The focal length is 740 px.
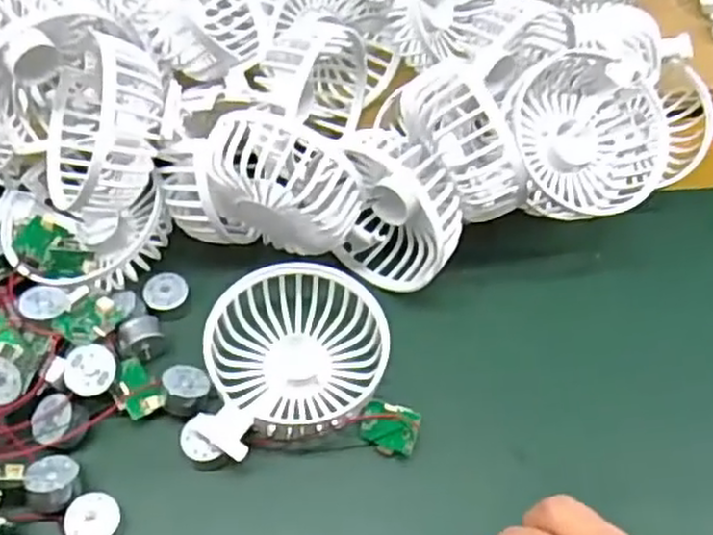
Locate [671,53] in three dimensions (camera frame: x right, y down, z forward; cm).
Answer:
(19.6, -13.3, 45.9)

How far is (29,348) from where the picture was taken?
0.365 m

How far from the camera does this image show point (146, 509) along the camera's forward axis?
342 mm

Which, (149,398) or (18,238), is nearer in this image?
(149,398)

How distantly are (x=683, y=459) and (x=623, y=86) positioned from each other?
211 mm

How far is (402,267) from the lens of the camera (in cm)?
41.3

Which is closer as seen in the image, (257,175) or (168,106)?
(168,106)

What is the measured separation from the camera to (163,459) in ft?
1.165

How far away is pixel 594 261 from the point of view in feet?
1.430

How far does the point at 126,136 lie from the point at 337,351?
0.153 meters

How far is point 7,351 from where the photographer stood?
355 millimetres

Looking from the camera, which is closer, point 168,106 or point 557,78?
point 168,106

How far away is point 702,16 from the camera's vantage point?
55.4 centimetres

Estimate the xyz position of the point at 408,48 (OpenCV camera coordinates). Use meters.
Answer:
(0.032, -0.133, 0.448)

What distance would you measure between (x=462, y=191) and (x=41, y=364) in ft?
0.731

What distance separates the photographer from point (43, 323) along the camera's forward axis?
0.358 m

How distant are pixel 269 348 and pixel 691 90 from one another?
1.019 feet

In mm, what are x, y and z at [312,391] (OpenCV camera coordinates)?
(-22, 62, 372)

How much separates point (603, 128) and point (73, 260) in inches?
11.92

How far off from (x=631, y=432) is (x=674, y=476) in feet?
0.105

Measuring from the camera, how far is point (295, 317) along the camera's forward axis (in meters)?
0.396
